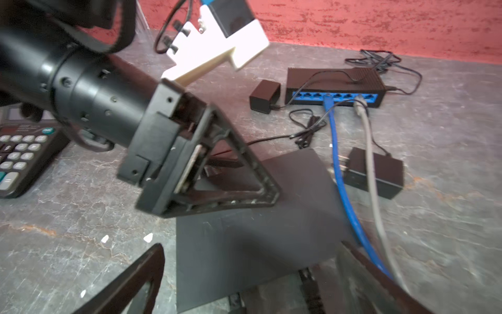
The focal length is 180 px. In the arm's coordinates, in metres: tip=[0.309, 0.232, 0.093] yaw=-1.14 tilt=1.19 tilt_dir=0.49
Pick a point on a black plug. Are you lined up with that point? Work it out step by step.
Black plug: at (389, 167)
Where the gripper would land if lowered vertically: (255, 273)
Offset right in the image ≈ 0.141 m
Offset up in the image ≈ 0.084 m
Image right, in the arm's axes = (cos(yaw), sin(yaw)) = (cos(-1.14), sin(-1.14)) = (0.418, -0.909)
Image up, in the arm's axes = (-sin(yaw), cos(yaw)) = (0.909, 0.418)
Move = offset right × image right + offset up × image up = 0.141 × (0.418, -0.909) + 0.084 × (0.909, 0.418) = (0.135, -0.093) m
Target = tip + move = (0.309, 0.232) + (0.135, -0.093) = (0.444, 0.139) m
Distance to move = √(0.135² + (-0.093)²) = 0.164 m
Lined up (within 0.02 m)? 0.164 ≥ 0.02, so no
